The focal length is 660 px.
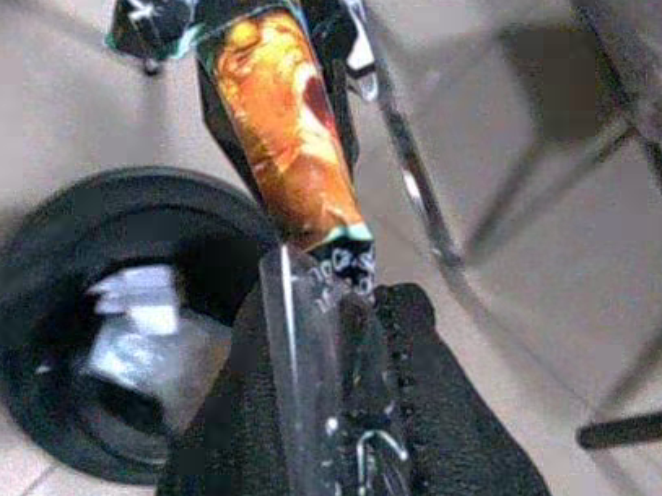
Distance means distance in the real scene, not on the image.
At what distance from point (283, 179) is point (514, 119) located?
0.867 meters

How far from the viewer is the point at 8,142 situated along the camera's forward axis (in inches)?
29.86

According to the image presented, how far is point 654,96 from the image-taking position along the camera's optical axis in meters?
0.469

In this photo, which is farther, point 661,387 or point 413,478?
point 661,387

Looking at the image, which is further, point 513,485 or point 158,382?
point 158,382

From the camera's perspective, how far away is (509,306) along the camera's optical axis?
32.66 inches

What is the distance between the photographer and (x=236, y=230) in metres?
0.557

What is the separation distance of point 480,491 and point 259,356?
0.026 m

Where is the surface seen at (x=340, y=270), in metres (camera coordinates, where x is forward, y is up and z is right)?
(0.106, -0.004, 0.001)

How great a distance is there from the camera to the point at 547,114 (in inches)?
36.67

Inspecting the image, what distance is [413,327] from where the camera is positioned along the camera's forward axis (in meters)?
0.087

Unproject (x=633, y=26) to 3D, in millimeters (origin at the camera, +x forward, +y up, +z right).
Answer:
(474, 152, 207)

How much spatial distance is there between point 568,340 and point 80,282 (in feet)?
1.898

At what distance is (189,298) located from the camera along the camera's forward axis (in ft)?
2.187

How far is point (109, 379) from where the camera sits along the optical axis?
634 millimetres

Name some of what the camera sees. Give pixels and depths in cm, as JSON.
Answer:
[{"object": "bin", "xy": [30, 267], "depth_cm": 50.5}, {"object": "wrapper", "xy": [275, 121], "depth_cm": 10.9}]

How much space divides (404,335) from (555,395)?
2.576 feet

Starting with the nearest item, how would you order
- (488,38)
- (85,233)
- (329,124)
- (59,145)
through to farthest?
(329,124) → (85,233) → (59,145) → (488,38)
